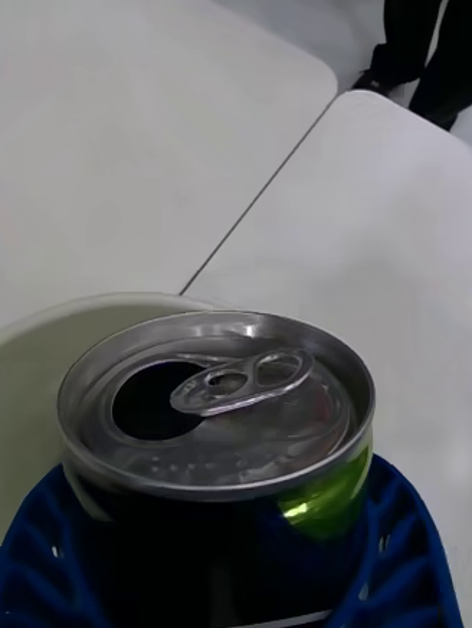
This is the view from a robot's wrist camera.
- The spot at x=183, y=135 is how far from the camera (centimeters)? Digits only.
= 56.4
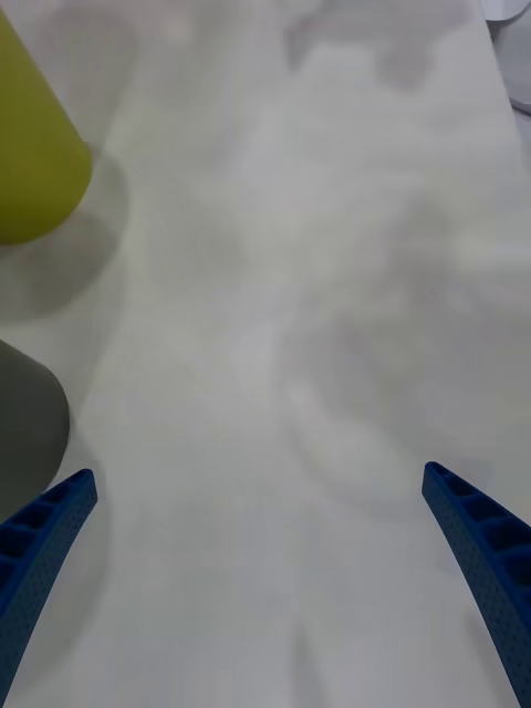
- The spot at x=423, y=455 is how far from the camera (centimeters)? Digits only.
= 32.2
